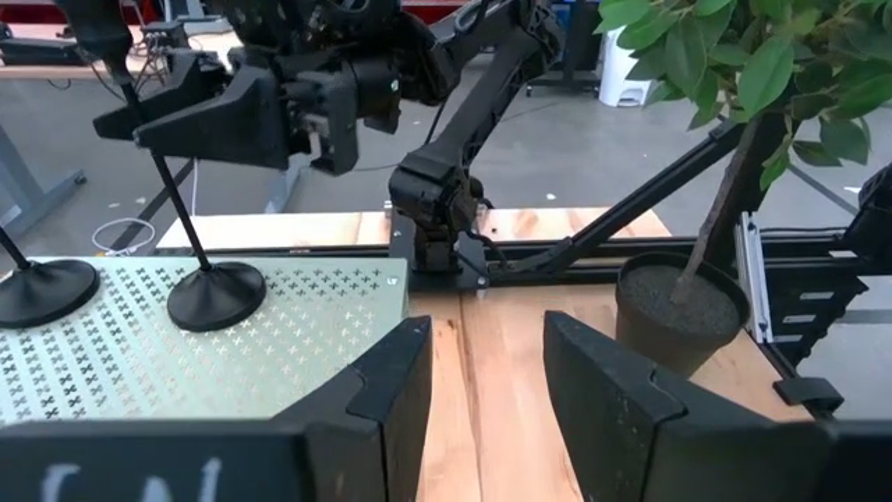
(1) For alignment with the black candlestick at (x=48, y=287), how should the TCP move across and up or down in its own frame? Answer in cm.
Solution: Move 30.4 cm left and 7.8 cm down.
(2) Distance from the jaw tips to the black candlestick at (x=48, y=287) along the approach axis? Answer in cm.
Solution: About 20.0 cm.
